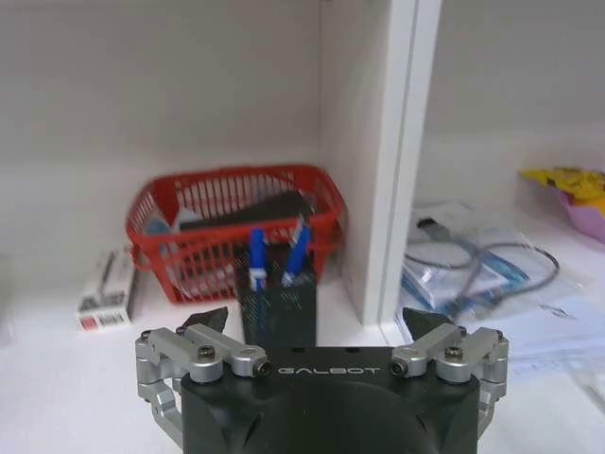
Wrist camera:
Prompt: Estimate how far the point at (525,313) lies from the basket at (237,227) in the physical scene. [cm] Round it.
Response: 34 cm

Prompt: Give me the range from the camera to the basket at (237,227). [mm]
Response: 397 mm

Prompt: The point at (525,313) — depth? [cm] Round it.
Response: 42 cm

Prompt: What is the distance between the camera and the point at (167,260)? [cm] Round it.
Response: 40 cm

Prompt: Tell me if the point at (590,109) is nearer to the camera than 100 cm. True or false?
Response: true

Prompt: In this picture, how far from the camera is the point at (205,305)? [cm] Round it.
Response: 46 cm

